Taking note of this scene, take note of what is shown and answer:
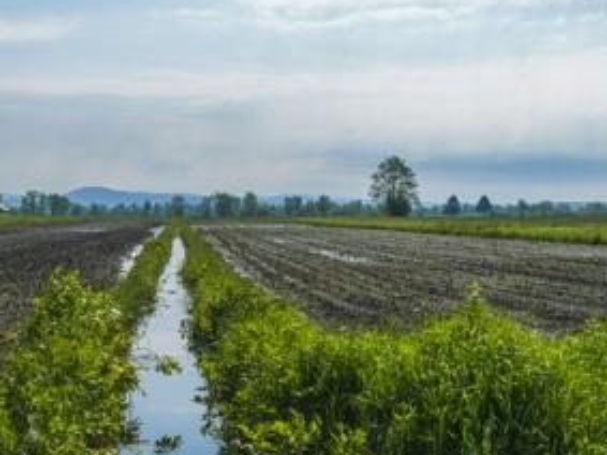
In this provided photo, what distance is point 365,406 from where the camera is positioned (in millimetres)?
9189

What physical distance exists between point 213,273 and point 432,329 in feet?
54.2

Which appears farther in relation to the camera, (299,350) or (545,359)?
(299,350)

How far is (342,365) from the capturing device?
10.3 m

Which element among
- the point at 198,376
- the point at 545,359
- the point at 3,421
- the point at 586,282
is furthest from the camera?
the point at 586,282

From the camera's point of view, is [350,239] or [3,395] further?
[350,239]

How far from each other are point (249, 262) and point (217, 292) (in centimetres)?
2093

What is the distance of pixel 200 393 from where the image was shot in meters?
12.9

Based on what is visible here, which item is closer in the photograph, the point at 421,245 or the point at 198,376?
the point at 198,376

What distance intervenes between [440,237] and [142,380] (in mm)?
62557

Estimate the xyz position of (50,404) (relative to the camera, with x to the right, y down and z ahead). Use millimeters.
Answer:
(-2283, 1606, 8395)

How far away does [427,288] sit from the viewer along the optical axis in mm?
26743

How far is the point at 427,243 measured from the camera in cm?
6105

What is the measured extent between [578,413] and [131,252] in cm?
4304

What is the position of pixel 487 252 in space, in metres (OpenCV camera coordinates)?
(8.90, 1.26, 48.90)

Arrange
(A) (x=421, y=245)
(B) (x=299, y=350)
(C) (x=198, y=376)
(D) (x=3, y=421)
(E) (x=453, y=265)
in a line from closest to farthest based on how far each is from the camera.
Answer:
1. (D) (x=3, y=421)
2. (B) (x=299, y=350)
3. (C) (x=198, y=376)
4. (E) (x=453, y=265)
5. (A) (x=421, y=245)

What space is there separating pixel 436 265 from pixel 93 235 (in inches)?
1775

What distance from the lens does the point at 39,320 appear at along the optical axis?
13629 mm

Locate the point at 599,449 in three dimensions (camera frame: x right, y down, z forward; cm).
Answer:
(229, 175, 786)

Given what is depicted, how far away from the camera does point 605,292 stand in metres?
26.0

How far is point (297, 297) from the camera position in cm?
2454

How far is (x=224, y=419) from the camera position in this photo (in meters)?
11.2

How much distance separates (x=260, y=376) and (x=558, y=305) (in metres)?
13.2
